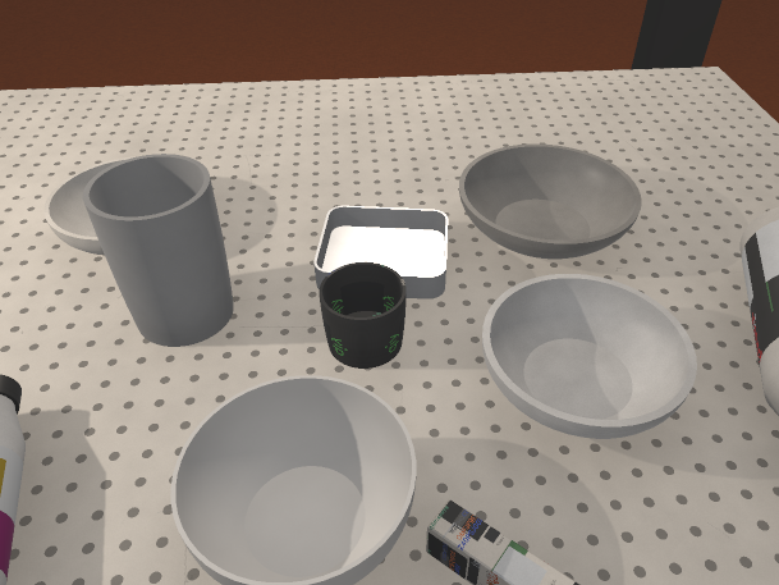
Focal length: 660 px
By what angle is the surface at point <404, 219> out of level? 90 degrees
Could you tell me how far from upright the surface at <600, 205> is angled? 48 degrees
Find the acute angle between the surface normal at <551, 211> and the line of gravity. 0 degrees
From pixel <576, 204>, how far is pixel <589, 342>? 16.0 cm
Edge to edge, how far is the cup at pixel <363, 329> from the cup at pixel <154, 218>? 6.7 cm
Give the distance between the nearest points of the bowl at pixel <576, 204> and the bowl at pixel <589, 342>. 3.0 cm
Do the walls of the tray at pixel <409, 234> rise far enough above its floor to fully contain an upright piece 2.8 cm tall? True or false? false
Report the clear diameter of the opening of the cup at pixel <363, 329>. 5.0 cm
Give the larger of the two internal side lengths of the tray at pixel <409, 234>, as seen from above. 9.2 cm
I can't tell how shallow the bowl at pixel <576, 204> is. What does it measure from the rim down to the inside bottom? 3.5 cm
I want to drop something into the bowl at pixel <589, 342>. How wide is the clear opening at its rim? 11.5 cm
